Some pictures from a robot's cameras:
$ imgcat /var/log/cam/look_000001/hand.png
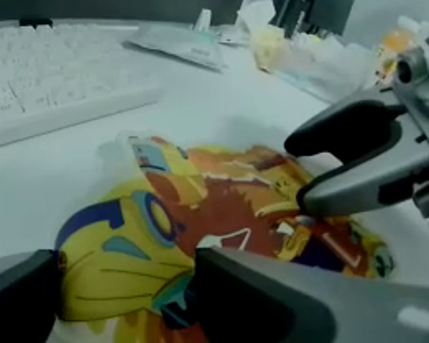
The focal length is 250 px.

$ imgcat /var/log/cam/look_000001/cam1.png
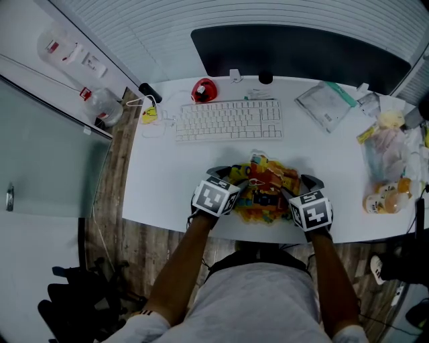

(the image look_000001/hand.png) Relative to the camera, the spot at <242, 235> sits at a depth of 6.3 inches.
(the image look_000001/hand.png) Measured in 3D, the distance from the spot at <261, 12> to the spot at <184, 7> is 8.6 inches.
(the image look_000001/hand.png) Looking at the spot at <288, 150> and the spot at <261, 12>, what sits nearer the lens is the spot at <288, 150>.
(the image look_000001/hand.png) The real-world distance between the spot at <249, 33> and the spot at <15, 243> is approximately 25.5 inches.
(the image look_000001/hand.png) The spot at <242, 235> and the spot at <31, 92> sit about 6.7 inches from each other.
